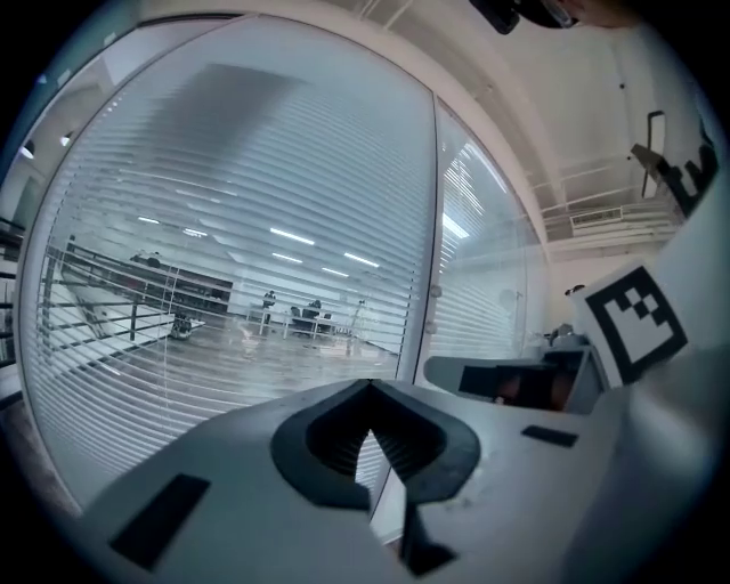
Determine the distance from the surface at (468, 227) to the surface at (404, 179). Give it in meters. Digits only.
0.351
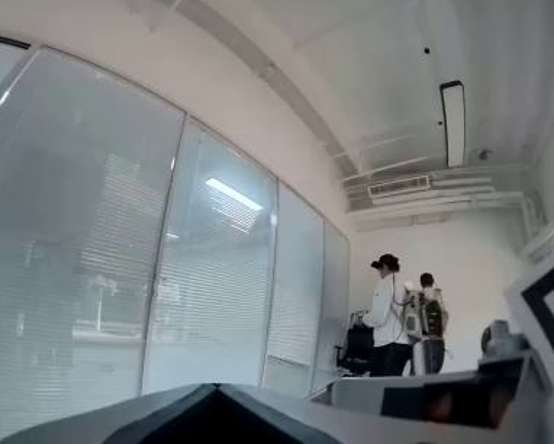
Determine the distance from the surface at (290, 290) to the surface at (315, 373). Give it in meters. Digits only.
1.395
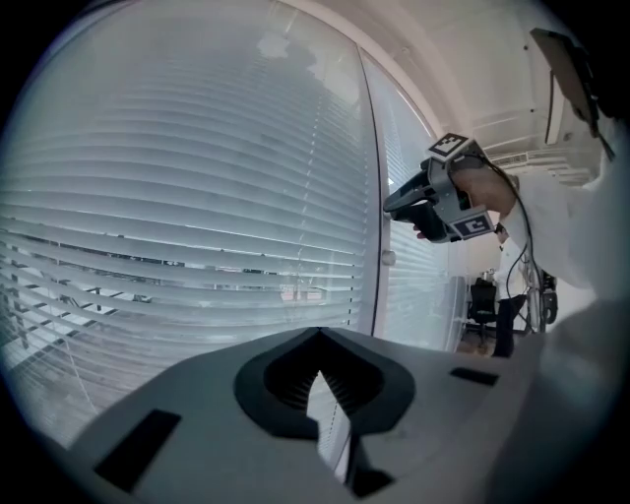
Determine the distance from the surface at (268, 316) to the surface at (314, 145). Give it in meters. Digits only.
0.300
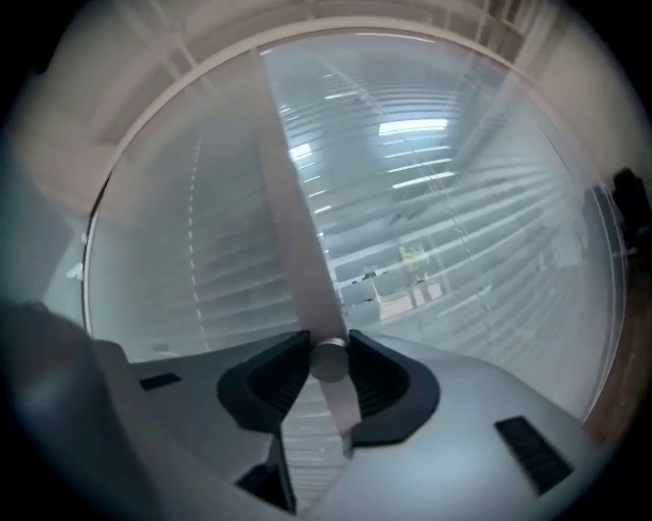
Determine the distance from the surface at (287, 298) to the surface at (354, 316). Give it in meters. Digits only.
0.066
